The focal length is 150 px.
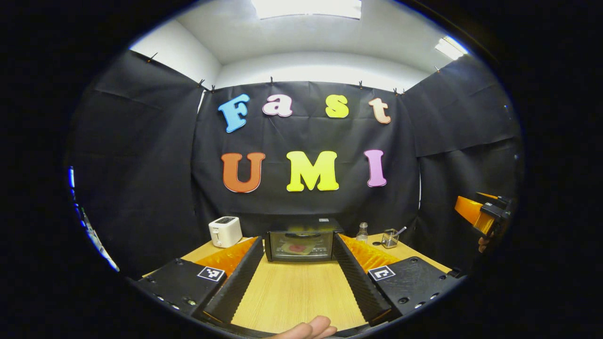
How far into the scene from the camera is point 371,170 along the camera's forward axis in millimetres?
970

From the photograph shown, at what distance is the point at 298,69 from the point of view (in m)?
1.143

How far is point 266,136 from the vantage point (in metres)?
1.002

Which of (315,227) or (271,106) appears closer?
(315,227)

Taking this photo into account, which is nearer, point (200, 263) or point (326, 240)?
point (200, 263)

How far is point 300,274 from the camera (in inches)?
18.69

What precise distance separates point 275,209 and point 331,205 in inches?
14.36

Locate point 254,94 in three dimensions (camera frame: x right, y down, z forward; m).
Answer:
(-0.367, -0.716, 1.030)

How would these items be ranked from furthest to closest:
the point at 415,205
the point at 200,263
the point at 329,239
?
the point at 415,205 > the point at 329,239 > the point at 200,263

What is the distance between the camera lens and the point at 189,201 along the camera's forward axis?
2.649ft

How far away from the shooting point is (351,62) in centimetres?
124.6

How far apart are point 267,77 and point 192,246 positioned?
1690 mm

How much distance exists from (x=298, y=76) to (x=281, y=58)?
0.460m

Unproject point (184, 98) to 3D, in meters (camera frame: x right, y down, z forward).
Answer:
(-0.829, -0.601, 0.711)

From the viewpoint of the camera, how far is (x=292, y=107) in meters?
1.052

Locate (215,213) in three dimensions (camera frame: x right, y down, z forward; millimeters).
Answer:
(-593, 331, 897)

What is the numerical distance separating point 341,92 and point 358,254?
4.509ft

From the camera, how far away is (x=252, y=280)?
41.1cm

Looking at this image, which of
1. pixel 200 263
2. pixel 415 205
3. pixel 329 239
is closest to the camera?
pixel 200 263

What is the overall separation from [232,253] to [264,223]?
2.863 ft

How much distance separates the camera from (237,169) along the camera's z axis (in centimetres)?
93.9

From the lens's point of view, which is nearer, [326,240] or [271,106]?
[326,240]

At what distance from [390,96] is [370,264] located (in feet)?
5.265
